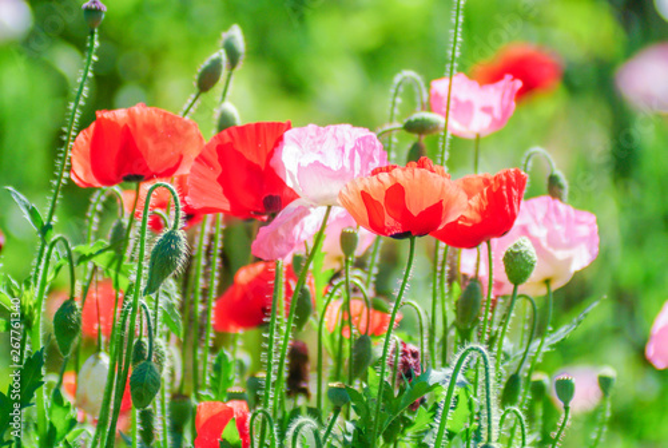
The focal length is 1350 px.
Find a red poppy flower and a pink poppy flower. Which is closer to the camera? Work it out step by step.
Red poppy flower: at (134, 146), depth ≈ 57.0 cm
Pink poppy flower: at (549, 242), depth ≈ 64.1 cm
Depths: 57.0 < 64.1
Answer: red poppy flower
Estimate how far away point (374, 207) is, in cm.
52.4
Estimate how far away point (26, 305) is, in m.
0.564
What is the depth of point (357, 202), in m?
0.527
